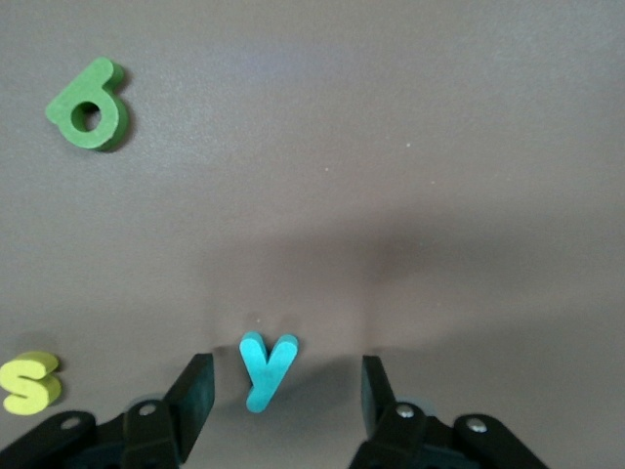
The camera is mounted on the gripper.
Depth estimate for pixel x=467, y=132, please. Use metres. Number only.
0.151
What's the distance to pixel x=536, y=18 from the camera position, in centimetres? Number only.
14.6
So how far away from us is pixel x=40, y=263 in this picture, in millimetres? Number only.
157
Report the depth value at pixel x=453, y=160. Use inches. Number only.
6.0
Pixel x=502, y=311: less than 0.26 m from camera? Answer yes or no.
yes
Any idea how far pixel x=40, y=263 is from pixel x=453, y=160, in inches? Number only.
6.9
